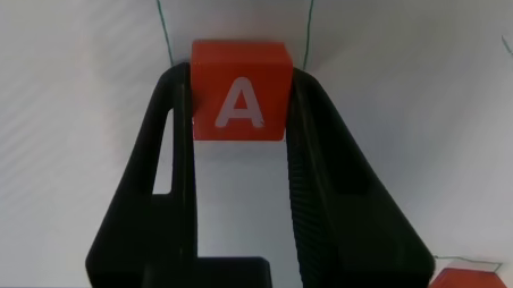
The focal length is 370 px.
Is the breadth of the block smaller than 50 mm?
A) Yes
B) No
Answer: A)
